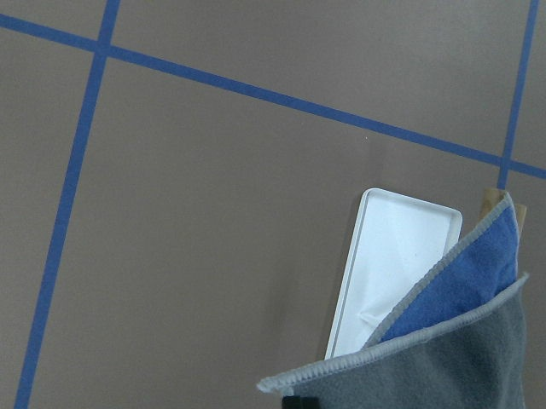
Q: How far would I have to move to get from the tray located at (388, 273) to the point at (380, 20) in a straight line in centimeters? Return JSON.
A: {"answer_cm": 24.4}
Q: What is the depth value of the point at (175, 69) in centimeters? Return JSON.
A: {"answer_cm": 34.0}
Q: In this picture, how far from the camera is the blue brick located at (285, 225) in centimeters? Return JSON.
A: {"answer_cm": null}
